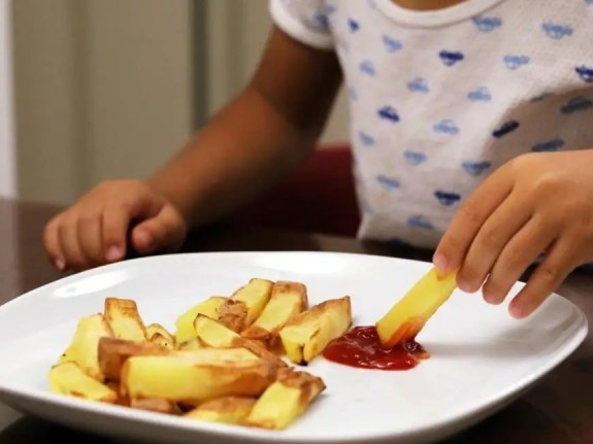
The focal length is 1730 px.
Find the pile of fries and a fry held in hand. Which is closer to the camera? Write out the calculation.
Pile of fries: pixel (207, 356), depth ≈ 63.7 cm
Fry held in hand: pixel (416, 308), depth ≈ 72.6 cm
Depths: 63.7 < 72.6
Closer: pile of fries
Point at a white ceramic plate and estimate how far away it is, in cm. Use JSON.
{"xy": [349, 397], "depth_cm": 67.6}
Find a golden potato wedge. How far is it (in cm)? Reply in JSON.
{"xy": [197, 375], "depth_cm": 62.7}
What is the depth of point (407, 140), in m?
1.018
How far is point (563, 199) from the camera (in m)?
0.720
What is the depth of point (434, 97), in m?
1.001
